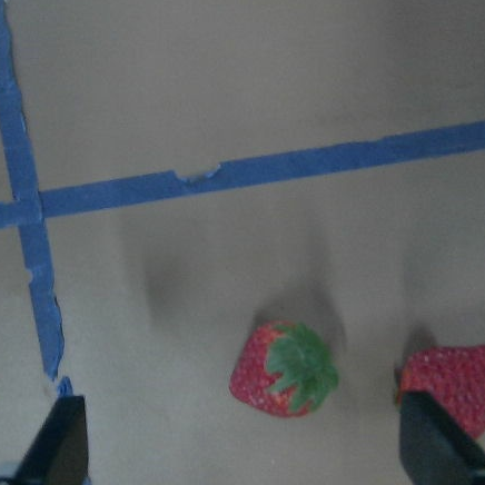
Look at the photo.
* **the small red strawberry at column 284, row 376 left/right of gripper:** right
